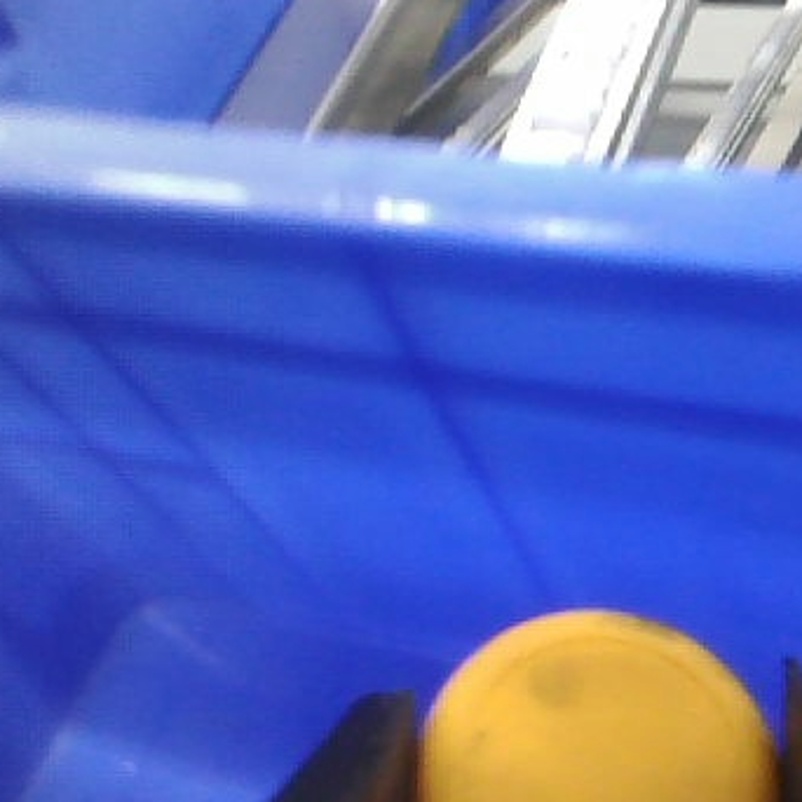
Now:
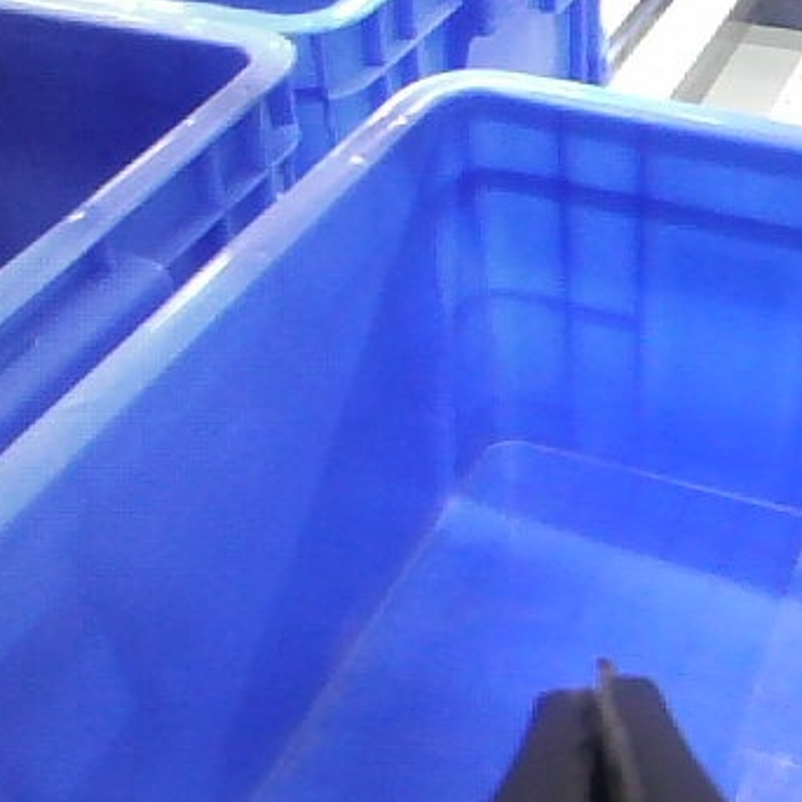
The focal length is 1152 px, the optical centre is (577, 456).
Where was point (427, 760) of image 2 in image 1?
out of view
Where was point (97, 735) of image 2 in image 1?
out of view
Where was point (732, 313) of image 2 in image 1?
[339, 467]
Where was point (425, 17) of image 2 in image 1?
out of view
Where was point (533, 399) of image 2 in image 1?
[154, 556]
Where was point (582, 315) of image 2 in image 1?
[133, 465]
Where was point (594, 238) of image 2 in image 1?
[53, 365]
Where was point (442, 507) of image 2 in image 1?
[42, 748]
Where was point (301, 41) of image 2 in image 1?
out of view
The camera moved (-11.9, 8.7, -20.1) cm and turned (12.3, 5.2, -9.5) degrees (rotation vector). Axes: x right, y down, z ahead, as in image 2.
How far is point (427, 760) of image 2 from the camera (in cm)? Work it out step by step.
Match in image 1: out of view, so can't triangulate
Depth by eye ≈ 38.1 cm
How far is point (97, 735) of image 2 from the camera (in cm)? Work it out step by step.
Match in image 1: out of view, so can't triangulate
Depth by eye ≈ 29.0 cm
